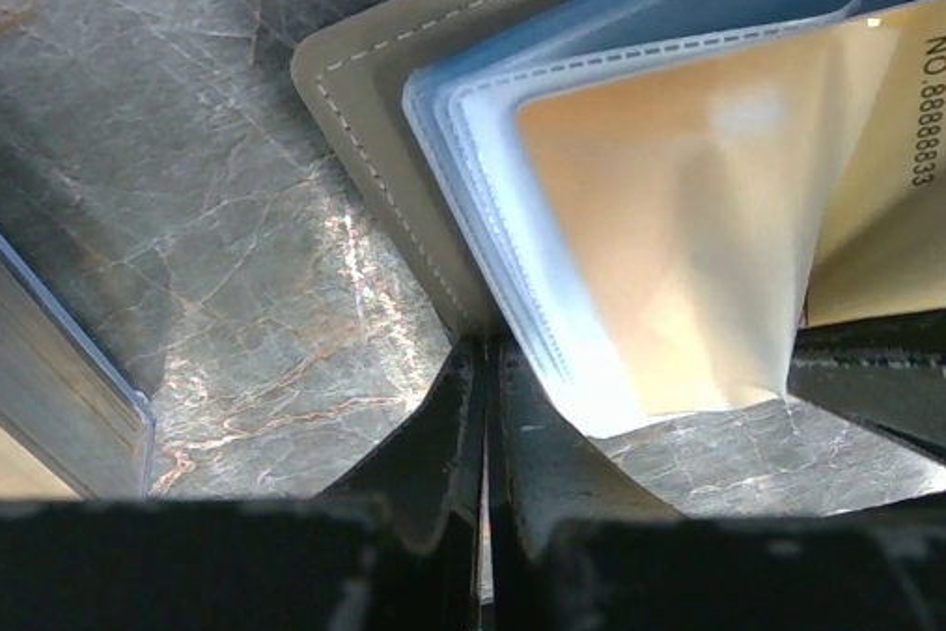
How big is the sideways gap from the hand to the orange credit card at (900,157), and which way? -> Probably 5.4cm to the right.
i need the depth for the orange credit card at (900,157) -> 10.5cm or so.
